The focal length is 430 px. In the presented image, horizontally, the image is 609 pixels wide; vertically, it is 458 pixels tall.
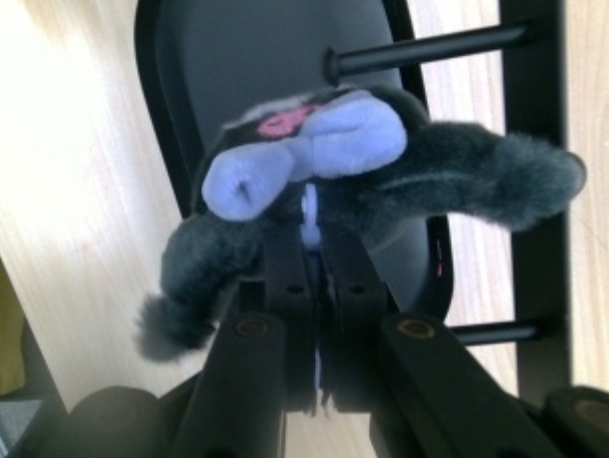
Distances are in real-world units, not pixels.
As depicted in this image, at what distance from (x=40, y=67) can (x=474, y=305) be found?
0.332 meters

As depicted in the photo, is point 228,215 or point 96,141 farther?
point 96,141

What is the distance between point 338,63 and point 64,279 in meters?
0.297

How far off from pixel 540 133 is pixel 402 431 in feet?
0.186

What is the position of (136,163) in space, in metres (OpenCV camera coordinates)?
(-0.114, -0.045, 0.286)

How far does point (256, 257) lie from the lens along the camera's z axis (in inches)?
4.46

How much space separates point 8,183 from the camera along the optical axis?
29.2 centimetres

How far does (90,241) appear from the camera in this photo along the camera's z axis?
303 mm

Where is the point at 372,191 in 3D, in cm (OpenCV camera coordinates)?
(1.6, -0.9, 10.7)

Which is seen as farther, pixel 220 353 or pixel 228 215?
pixel 228 215

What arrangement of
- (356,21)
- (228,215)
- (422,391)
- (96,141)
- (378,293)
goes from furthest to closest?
(96,141), (356,21), (228,215), (378,293), (422,391)

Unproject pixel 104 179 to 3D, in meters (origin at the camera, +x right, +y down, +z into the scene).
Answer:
(-0.138, -0.035, 0.290)

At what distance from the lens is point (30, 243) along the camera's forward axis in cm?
30.4

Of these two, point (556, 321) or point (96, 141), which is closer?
point (556, 321)

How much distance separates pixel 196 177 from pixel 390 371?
241mm

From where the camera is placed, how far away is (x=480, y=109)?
0.272m

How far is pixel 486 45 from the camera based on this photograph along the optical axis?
9.6cm

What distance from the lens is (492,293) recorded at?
1.000 feet

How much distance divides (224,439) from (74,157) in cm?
29.0

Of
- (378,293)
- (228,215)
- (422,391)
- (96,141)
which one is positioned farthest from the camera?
(96,141)

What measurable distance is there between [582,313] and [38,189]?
1.267ft

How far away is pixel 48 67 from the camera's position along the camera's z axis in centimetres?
27.0

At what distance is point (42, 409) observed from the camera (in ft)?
1.906
